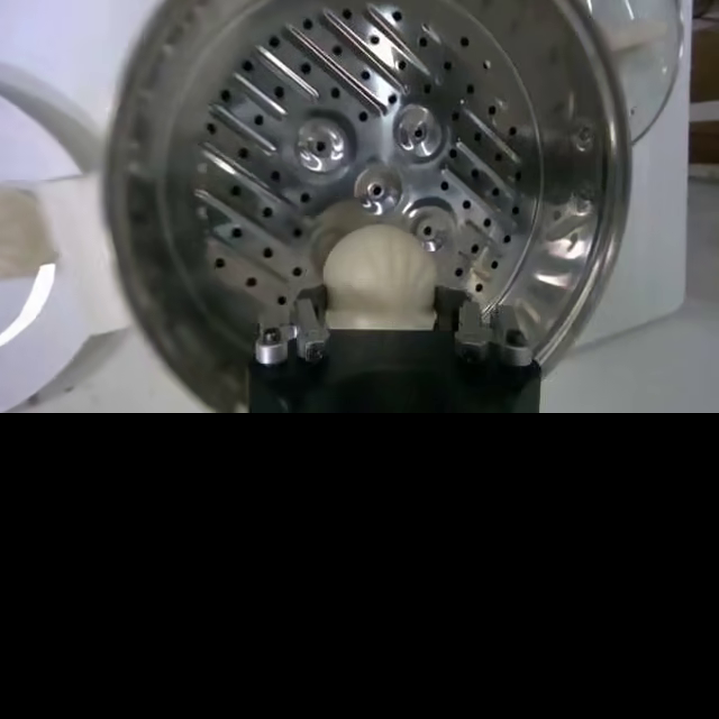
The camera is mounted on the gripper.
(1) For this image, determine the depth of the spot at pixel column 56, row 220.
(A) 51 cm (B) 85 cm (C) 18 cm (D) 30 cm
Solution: C
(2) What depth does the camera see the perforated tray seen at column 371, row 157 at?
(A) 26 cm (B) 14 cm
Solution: A
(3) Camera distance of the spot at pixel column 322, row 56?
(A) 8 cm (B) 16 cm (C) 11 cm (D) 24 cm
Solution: D
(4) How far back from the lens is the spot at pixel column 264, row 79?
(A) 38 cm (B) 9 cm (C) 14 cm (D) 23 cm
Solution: D
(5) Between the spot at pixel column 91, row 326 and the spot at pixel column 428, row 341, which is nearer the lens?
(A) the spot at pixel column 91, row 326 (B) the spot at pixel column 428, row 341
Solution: B
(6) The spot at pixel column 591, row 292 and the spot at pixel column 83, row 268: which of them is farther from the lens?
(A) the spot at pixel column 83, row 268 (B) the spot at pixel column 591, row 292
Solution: B
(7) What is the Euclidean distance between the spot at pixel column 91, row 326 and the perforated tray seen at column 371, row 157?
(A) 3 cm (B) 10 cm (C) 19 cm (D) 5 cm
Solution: C
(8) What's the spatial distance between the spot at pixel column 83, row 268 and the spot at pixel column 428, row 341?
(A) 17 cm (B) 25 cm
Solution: A
